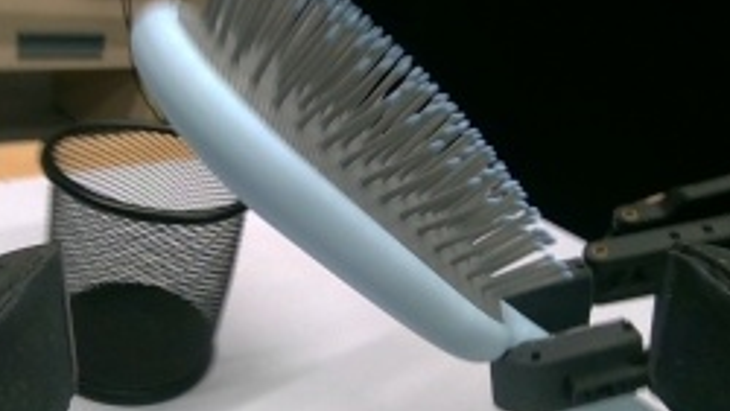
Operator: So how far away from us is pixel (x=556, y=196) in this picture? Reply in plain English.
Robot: Along the camera's viewing axis, pixel (x=556, y=196) is 1.38m out.
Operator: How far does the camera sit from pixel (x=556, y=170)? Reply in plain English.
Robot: In this image, the depth of pixel (x=556, y=170) is roughly 1.37m.
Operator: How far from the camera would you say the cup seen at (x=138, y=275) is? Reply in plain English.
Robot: Looking through the camera, the cup seen at (x=138, y=275) is about 0.23m away.
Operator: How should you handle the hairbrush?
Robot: Grip it firmly by its handle and avoid bending the bristles.
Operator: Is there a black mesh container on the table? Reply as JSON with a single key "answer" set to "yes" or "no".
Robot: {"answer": "yes"}
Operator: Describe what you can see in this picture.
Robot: A light blue hairbrush with grey bristles is held up by a black gripper above a white surface, with a black mesh container standing to the left.
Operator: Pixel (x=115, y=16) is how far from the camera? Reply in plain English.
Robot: Pixel (x=115, y=16) is at a depth of 1.48m.
